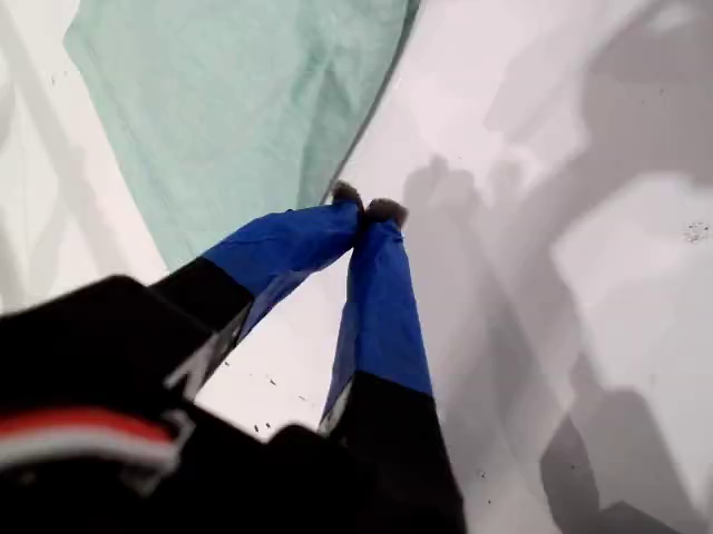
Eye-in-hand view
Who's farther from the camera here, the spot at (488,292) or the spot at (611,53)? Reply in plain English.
Of the spot at (488,292) and the spot at (611,53), the one farther from the camera is the spot at (488,292).
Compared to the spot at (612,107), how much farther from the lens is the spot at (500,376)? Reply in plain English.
Compared with the spot at (612,107), the spot at (500,376) is farther from the lens by 37 millimeters.
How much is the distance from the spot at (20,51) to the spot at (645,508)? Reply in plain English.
The Euclidean distance from the spot at (20,51) to the spot at (645,508) measures 523 millimeters.
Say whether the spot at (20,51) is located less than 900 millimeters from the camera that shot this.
Yes.
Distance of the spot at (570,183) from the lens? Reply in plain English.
The spot at (570,183) has a depth from the camera of 190 millimeters.
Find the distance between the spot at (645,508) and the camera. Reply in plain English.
Seen from the camera, the spot at (645,508) lies at a depth of 189 millimeters.
